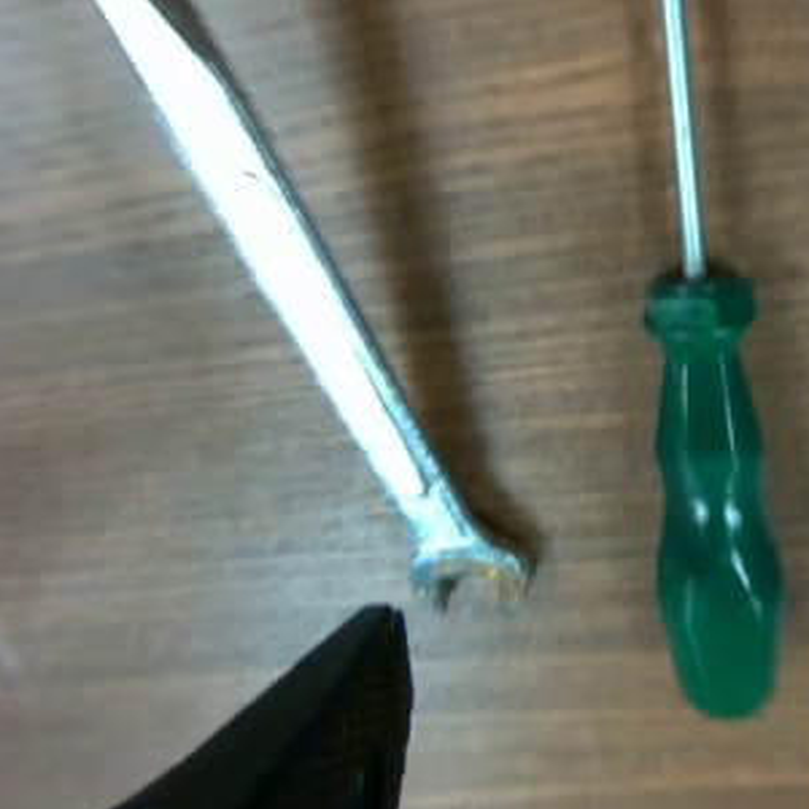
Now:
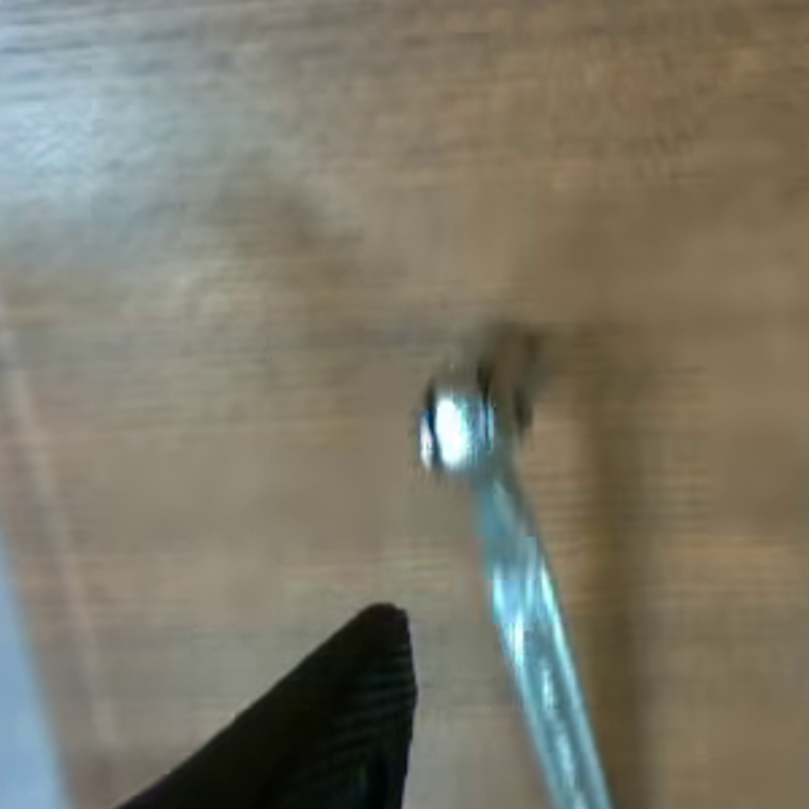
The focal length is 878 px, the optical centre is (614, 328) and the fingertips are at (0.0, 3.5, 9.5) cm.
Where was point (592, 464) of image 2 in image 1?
out of view
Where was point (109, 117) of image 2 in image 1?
out of view
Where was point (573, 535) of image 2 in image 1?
[326, 101]
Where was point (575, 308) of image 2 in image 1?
out of view
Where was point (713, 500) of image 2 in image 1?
[496, 25]
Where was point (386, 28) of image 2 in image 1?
out of view
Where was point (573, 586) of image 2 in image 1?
[338, 169]
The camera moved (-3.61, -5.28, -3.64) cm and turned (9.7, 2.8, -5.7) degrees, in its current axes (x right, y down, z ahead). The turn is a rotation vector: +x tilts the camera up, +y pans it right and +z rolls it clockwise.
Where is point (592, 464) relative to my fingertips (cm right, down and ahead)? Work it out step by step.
Match in image 1: out of view, so can't triangulate
Depth ≈ 15.7 cm
Right of the camera = (x − centre x) × depth ÷ focal length = (592 − 614) × 15.7 ÷ 878 = -0.4 cm
Down from the camera = (y − centre y) × depth ÷ focal length = (464 − 328) × 15.7 ÷ 878 = 2.4 cm
From the fingertips = (right, down, depth) − fingertips = (-0.4, 2.4, 15.7) − (0.0, 3.5, 9.5) = (-0.4, -1.1, 6.2) cm
Between the fingers? no
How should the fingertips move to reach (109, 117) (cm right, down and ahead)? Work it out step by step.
Match in image 1: out of view, so can't triangulate
Depth ≈ 15.1 cm
Right of the camera = (x − centre x) × depth ÷ focal length = (109 − 614) × 15.1 ÷ 878 = -8.7 cm
Down from the camera = (y − centre y) × depth ÷ focal length = (117 − 328) × 15.1 ÷ 878 = -3.6 cm
From the fingertips = (right, down, depth) − fingertips = (-8.7, -3.6, 15.1) − (0.0, 3.5, 9.5) = (-8.7, -7.1, 5.6) cm
Between the fingers? no
